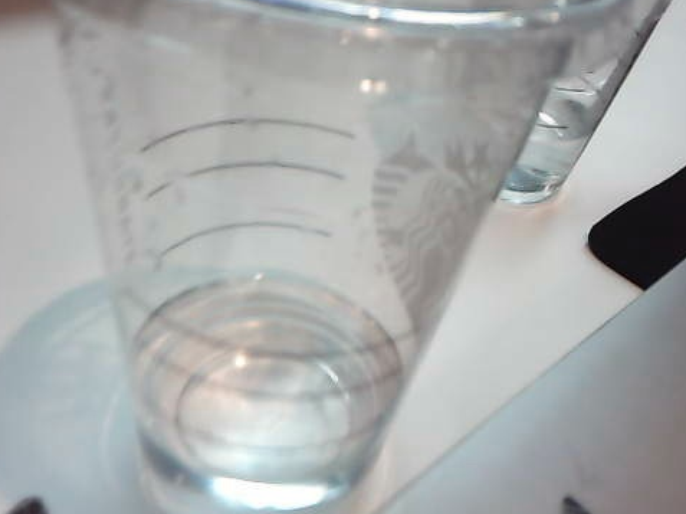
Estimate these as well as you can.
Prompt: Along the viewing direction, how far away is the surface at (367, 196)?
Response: The range from the camera to the surface at (367, 196) is 30.6 cm.

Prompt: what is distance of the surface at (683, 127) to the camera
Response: The distance from the camera to the surface at (683, 127) is 42.0 cm.

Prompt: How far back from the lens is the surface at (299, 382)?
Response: In camera coordinates, the surface at (299, 382) has a depth of 21.7 cm.

